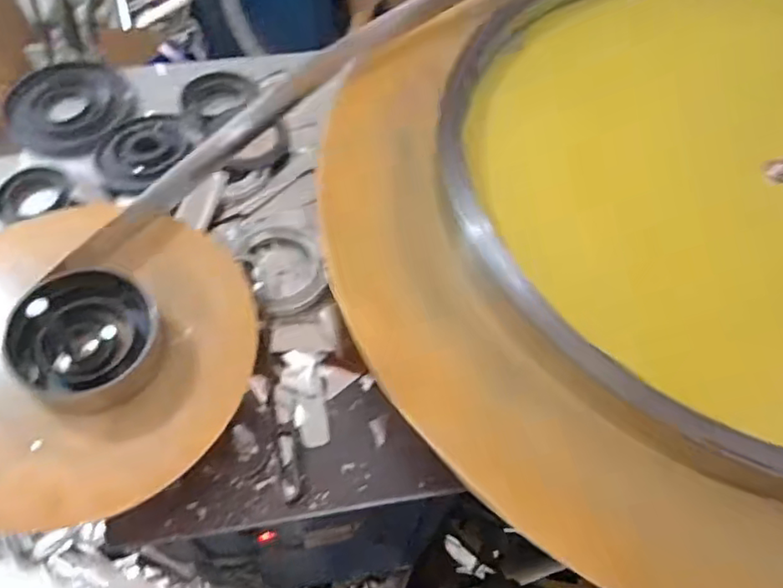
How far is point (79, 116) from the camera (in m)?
0.878
